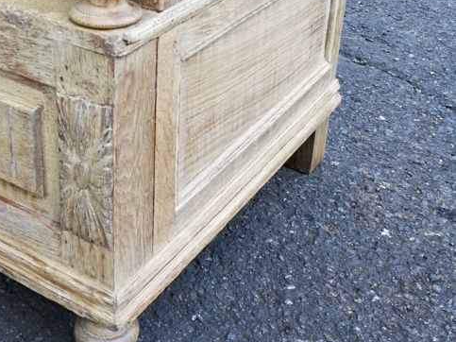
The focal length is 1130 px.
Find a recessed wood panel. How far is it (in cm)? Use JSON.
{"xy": [250, 74], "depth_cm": 140.3}
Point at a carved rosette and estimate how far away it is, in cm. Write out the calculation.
Position in the image: (87, 169)
Edge pixels: (81, 99), (92, 243)
Span in the image = sqrt((92 - 81)^2 + (243 - 99)^2) = 144 px
Real span ≈ 15.3 cm
Depth = focal length * real span / span in the image = 1130 * 15.3 / 144 = 120.1 cm
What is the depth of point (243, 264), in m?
1.52
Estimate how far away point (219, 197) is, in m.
1.40
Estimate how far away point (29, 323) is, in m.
1.41
